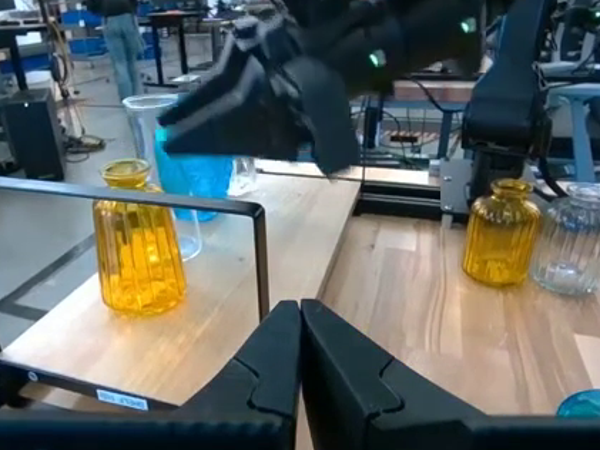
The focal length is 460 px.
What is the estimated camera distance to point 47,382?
0.295 m

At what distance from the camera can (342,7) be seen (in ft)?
0.886

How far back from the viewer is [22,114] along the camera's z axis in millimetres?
3121

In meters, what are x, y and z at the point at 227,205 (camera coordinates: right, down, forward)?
(-0.032, -0.008, 0.200)

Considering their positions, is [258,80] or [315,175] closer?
[258,80]

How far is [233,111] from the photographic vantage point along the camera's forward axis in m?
0.267

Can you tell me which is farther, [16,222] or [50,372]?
[16,222]

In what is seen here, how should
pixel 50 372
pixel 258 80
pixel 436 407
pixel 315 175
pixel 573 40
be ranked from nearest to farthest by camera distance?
pixel 436 407 → pixel 258 80 → pixel 50 372 → pixel 315 175 → pixel 573 40

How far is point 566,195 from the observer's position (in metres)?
0.463

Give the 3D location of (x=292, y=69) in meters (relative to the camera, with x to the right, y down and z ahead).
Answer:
(-0.004, -0.075, 0.224)

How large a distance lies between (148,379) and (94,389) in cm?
3.6

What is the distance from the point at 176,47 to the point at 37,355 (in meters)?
6.005

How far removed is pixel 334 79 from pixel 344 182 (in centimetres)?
38.9

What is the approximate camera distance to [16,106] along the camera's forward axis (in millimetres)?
3102

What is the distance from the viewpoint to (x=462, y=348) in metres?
0.388

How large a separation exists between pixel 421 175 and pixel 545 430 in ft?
2.344

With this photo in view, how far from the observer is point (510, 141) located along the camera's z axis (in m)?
0.537

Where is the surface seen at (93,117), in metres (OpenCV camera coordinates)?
(-2.149, -1.117, 4.651)

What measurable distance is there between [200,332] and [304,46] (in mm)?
207

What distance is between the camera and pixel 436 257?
0.522 m

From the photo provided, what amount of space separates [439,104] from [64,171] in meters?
2.831

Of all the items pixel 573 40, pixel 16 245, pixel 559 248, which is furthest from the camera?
pixel 16 245

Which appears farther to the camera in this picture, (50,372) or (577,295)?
(577,295)
